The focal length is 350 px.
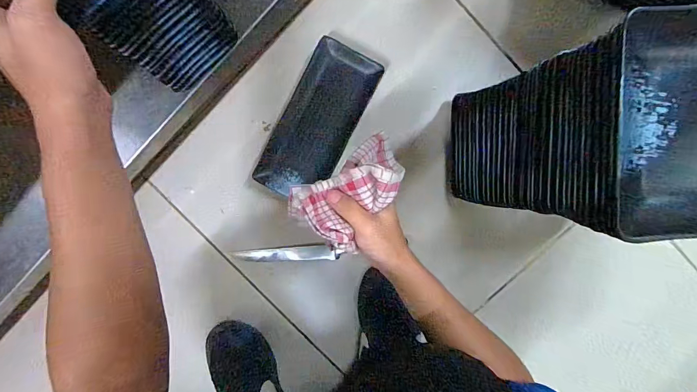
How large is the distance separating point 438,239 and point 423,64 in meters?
0.307

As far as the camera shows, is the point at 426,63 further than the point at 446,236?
No

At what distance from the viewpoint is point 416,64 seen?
1.934 feet

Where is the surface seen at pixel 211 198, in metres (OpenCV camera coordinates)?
(-0.245, 0.004, 0.631)

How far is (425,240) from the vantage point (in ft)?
2.135

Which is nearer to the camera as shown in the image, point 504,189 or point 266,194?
point 504,189

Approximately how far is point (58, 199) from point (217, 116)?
376mm

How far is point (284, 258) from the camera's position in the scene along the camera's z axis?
25.02 inches

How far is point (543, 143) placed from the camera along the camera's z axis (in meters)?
0.385

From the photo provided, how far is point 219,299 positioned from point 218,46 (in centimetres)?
43.7

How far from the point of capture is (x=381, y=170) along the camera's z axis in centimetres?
35.8

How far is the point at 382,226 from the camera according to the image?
39.0cm

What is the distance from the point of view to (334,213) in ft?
1.302

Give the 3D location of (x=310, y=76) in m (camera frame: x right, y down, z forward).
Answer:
(-0.061, -0.191, 0.563)

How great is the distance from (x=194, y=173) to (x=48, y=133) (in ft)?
1.247

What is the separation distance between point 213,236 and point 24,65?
44.2 cm

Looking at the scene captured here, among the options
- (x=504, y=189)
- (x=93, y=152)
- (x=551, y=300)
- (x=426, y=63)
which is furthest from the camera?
(x=551, y=300)

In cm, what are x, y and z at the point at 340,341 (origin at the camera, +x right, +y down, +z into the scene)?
(-1.4, 26.4, 64.2)

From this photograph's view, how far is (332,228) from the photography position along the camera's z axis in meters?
0.382

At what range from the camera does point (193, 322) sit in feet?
2.085

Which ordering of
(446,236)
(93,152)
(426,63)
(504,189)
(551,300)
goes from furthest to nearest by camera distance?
(551,300) → (446,236) → (426,63) → (504,189) → (93,152)

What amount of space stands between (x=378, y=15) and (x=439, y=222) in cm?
37.1

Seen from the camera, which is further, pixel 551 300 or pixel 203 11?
pixel 551 300
